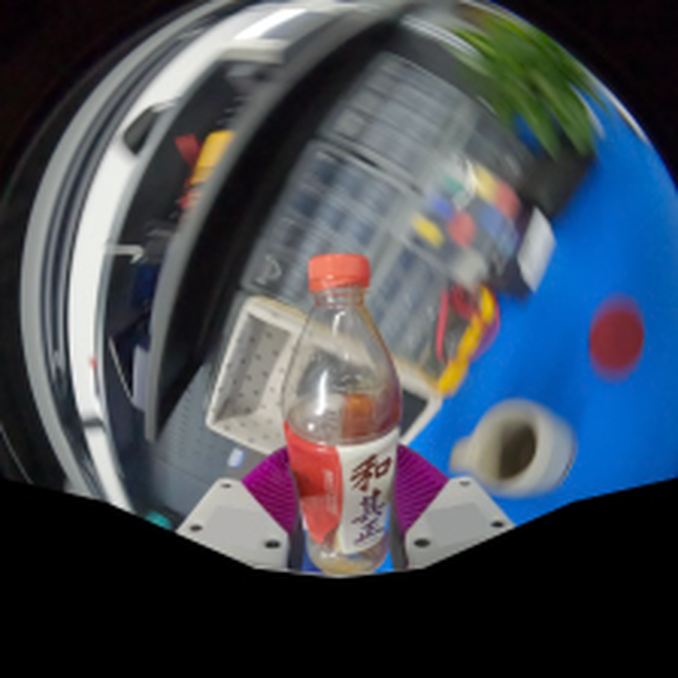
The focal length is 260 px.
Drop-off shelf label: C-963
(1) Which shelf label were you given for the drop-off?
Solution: The drop-off shelf label is C-963.
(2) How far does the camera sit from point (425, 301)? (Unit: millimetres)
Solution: 449 mm
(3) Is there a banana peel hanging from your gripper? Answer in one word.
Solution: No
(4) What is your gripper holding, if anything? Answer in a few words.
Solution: A plastic bottle
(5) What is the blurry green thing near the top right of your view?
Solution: It looks like a plant with long green leaves.
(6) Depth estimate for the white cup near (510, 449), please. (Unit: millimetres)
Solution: 202 mm
